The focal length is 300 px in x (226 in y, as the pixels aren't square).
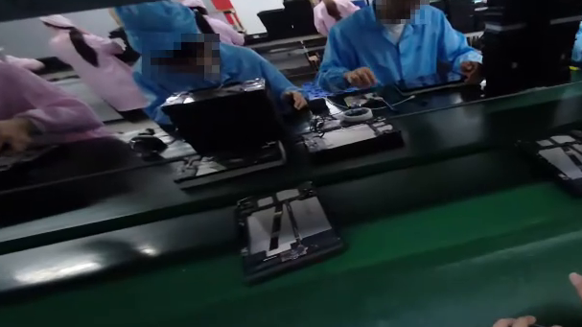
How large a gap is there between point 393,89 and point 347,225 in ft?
2.640

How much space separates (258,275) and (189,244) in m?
0.200

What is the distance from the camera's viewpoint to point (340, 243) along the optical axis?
1.492 ft

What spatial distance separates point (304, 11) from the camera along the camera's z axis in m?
3.465

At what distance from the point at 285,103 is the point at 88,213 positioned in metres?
0.700

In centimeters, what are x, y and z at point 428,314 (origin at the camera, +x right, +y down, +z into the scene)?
(15.0, 24.1, 30.0)

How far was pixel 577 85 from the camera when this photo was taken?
0.827 metres

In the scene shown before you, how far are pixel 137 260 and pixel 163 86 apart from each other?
0.832m

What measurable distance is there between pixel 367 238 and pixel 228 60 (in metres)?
1.060

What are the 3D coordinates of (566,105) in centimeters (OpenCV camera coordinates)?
(92.2, -30.8, 83.8)

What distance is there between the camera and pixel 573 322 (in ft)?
0.716

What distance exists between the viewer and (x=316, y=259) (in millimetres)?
443

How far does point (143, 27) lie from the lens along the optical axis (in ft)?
3.324

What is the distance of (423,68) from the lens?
120.6 centimetres

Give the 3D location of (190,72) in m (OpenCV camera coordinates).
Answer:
(-0.273, -0.364, 1.234)

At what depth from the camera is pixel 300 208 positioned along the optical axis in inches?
22.91

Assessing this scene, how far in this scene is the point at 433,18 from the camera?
1129mm
